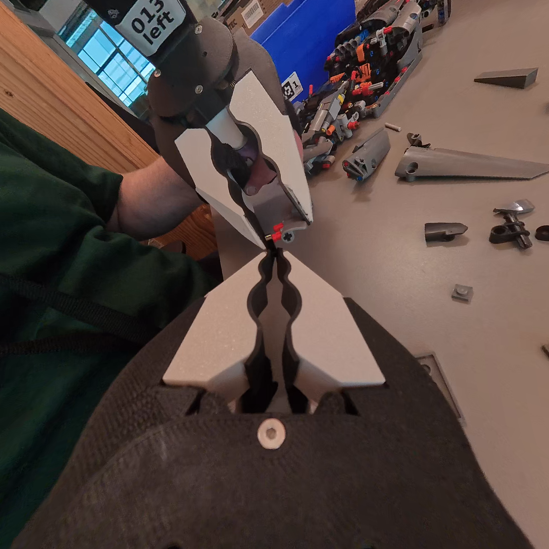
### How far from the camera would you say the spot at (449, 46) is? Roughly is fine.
26 centimetres.

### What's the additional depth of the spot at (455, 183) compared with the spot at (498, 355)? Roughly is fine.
6 centimetres.

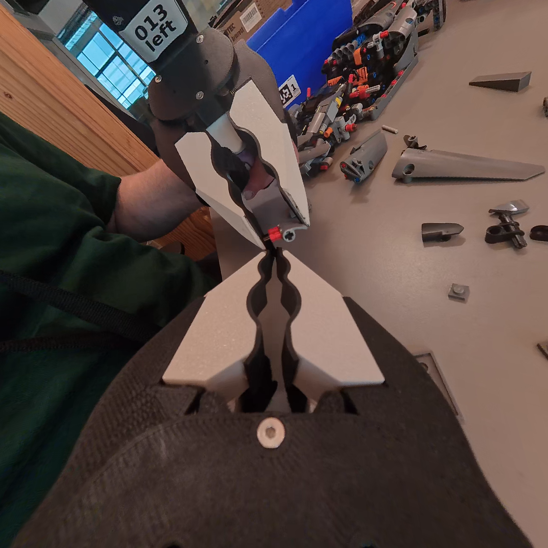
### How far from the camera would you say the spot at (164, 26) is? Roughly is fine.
15 centimetres.

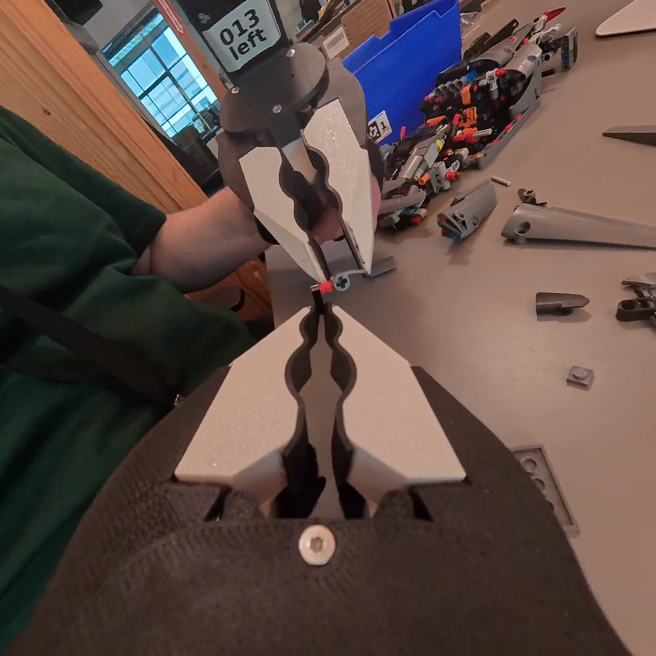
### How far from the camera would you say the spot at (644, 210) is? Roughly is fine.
18 centimetres.

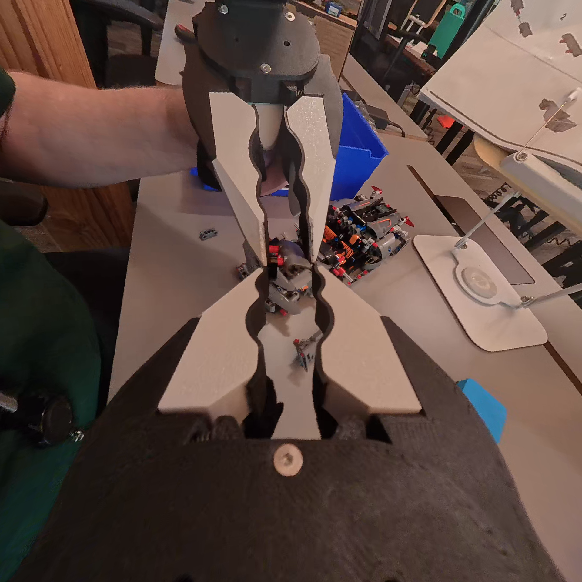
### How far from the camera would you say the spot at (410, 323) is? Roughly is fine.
34 centimetres.

